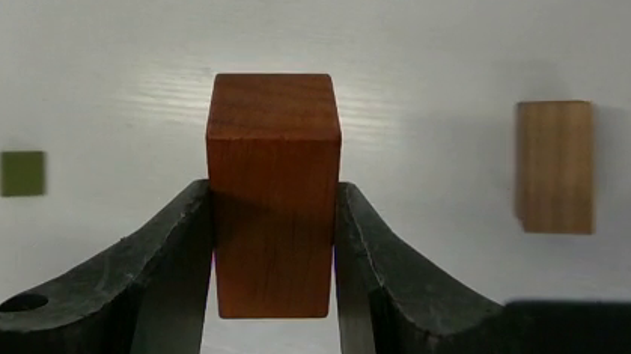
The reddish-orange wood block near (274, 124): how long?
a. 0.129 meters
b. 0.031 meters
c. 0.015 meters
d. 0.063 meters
d
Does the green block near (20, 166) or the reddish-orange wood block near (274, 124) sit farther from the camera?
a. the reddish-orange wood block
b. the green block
b
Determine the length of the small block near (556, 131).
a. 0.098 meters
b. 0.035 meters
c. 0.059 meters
c
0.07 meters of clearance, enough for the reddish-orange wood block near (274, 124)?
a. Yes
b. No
a
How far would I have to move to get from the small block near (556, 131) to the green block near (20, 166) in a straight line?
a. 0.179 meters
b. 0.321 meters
b
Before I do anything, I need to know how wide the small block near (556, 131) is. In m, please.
0.032 meters
